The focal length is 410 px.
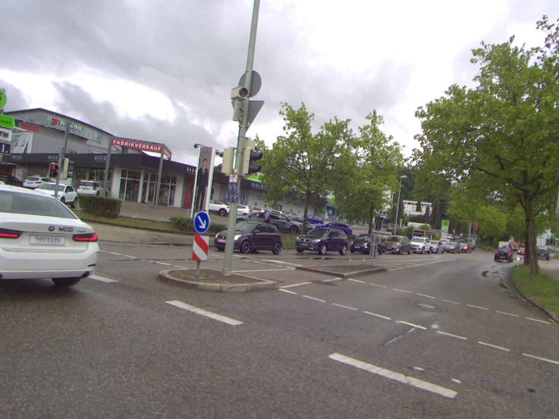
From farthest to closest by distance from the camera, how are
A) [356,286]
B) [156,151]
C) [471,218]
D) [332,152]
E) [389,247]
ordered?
[471,218] > [156,151] > [389,247] > [332,152] > [356,286]

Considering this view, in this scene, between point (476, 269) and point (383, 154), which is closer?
point (476, 269)

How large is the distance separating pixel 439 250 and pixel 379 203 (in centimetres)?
1543

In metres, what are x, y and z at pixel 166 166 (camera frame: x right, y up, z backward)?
(-10.93, 4.06, -41.65)

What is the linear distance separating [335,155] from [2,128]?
25.1m

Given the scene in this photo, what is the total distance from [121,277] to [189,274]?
1.27m

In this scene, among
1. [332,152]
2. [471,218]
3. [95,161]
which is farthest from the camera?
[471,218]

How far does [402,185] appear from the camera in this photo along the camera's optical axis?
40.4 meters

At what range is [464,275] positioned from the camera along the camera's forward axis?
65.8 feet

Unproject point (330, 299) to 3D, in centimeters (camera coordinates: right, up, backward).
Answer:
(109, -184, -858)

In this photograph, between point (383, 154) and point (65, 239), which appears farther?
point (383, 154)

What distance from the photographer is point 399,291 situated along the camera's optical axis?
11180 mm

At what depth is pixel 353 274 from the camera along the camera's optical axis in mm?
12940

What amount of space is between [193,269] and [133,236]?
11.7 meters

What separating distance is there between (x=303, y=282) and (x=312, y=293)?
1422 mm

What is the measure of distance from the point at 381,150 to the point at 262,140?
15410 millimetres

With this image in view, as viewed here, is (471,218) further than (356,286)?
Yes

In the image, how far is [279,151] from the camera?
88.8ft

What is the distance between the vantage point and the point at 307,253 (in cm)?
2484

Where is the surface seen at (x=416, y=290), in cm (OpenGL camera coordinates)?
(416, -237, -1195)

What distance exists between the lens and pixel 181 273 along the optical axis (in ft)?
28.7

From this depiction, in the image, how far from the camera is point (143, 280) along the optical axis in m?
8.16

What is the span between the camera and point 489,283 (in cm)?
1749
